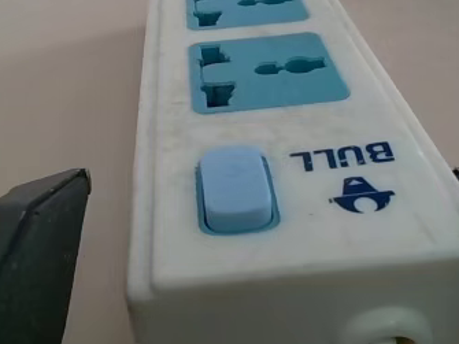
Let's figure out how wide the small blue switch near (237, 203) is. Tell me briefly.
About 1.1 centimeters across.

